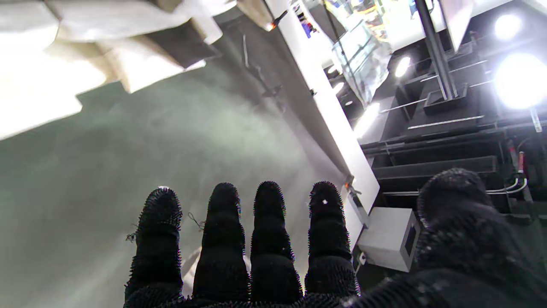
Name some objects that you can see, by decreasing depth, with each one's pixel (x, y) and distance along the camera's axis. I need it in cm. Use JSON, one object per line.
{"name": "ceiling light", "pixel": [403, 65], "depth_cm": 489.6}
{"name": "ceiling light", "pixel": [506, 26], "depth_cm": 335.1}
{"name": "clear plastic bag", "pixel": [363, 60], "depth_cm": 235.8}
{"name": "white box", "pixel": [390, 239], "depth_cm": 205.5}

